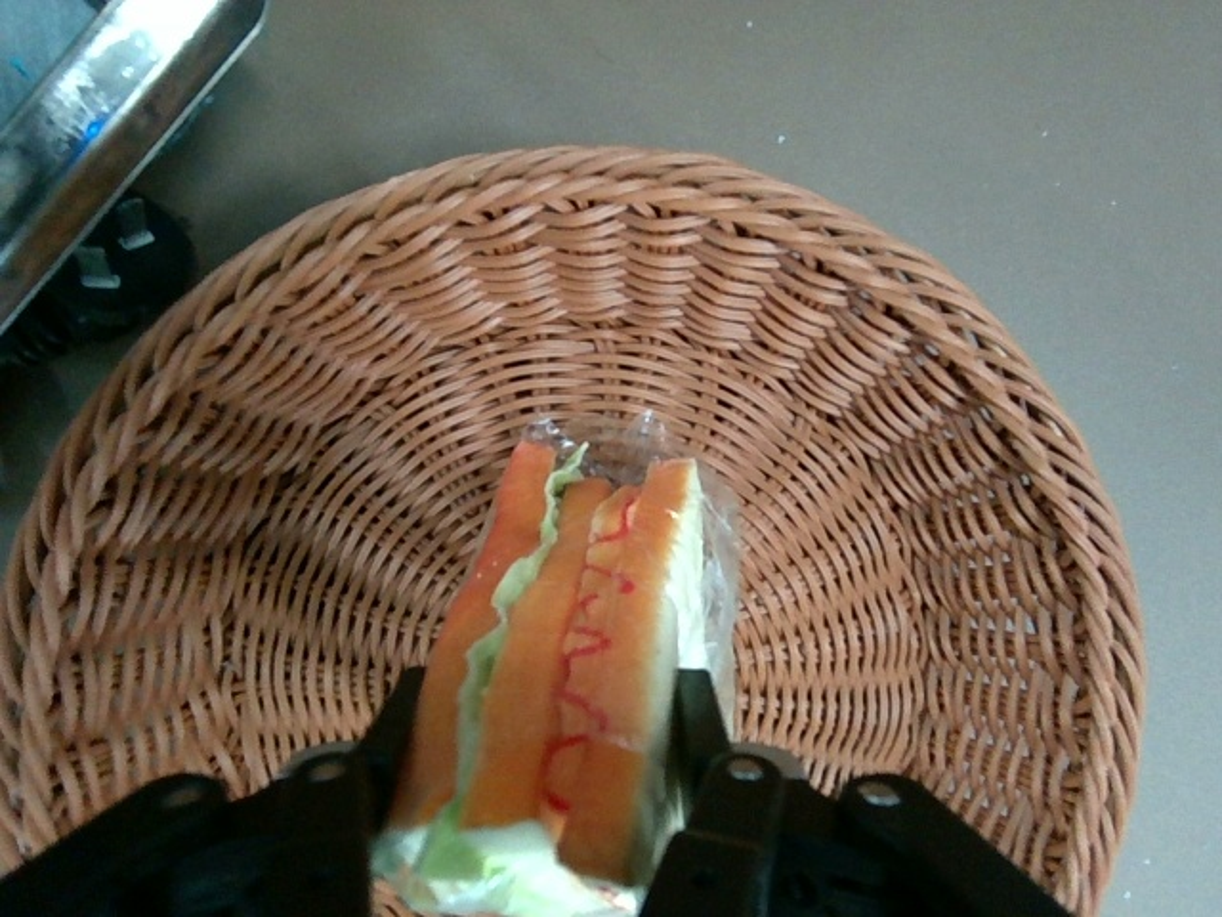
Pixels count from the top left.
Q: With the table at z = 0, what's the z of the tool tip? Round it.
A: 8 centimetres
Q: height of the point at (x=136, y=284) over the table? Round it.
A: 2 centimetres
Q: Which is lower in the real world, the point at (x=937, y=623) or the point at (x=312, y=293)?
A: the point at (x=937, y=623)
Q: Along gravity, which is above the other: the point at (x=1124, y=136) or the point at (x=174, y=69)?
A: the point at (x=174, y=69)
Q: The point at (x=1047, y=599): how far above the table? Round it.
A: 5 centimetres
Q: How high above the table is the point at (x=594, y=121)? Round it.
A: 0 centimetres
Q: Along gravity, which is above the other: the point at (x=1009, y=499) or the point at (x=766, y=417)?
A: the point at (x=1009, y=499)
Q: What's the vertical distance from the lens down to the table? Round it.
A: 24 centimetres
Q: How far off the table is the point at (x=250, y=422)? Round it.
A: 3 centimetres
